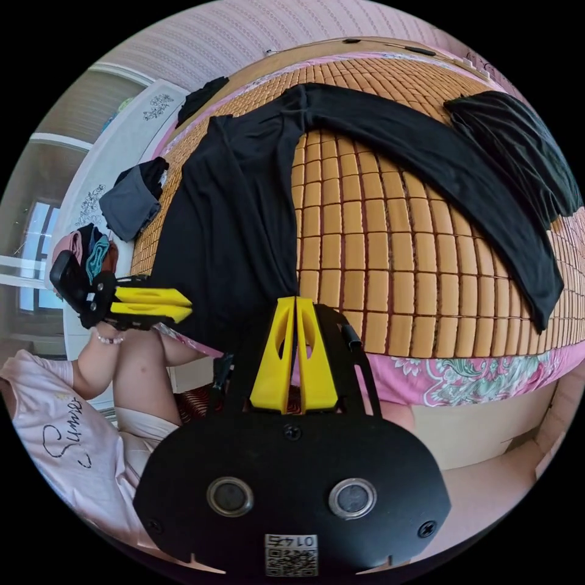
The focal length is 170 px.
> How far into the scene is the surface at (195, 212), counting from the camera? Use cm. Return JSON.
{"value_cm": 25.5}
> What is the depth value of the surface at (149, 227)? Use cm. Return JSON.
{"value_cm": 40.0}
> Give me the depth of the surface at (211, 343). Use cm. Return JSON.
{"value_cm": 22.4}
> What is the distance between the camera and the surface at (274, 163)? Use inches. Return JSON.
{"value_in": 7.3}
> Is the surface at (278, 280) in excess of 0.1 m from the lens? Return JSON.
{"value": true}
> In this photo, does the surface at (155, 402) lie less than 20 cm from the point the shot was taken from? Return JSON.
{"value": false}
